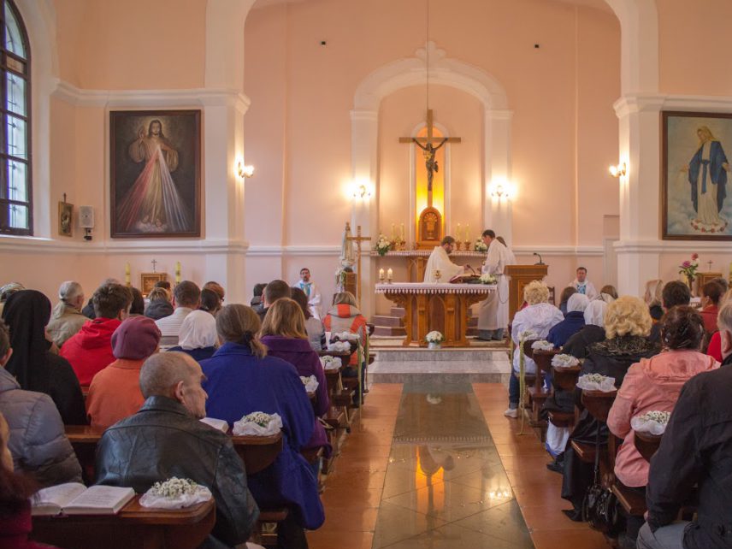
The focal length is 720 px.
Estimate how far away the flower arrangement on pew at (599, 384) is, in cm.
411.5
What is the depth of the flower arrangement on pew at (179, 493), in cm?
215.2
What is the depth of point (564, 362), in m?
5.262
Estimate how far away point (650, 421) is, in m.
3.197
